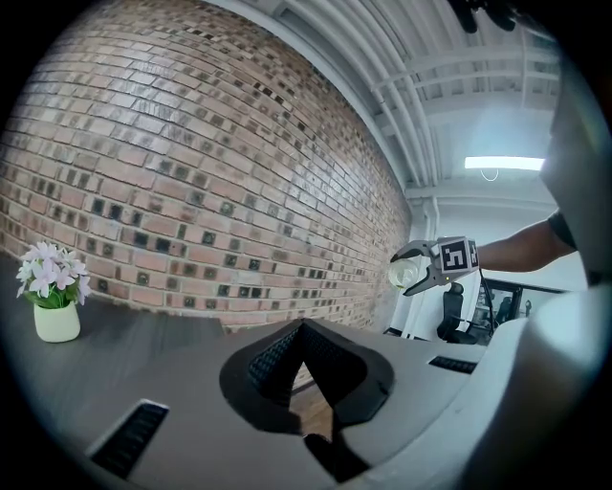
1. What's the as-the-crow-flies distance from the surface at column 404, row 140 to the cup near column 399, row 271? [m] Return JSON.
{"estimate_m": 1.793}
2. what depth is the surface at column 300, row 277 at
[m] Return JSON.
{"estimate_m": 0.738}
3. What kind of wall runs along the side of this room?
It is a brick wall with reddish-brown bricks and some darker ones mixed in.
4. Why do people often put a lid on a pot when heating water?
A lid keeps heat and steam in, so the water boils faster.
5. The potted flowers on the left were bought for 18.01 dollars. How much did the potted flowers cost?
The potted flowers cost 18.01 dollars.
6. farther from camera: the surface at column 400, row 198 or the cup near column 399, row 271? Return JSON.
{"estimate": "surface at column 400, row 198"}
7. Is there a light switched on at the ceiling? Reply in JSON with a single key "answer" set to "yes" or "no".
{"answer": "yes"}
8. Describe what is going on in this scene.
This is a wide fisheye view of an indoor room with a brick wall and a white ceiling with exposed pipes. Pink and white flowers in a pale pot sit on a dark surface at the left. On the right, an outstretched arm is beside a gripper with a black-and-white marker, which is holding a pale, translucent object.
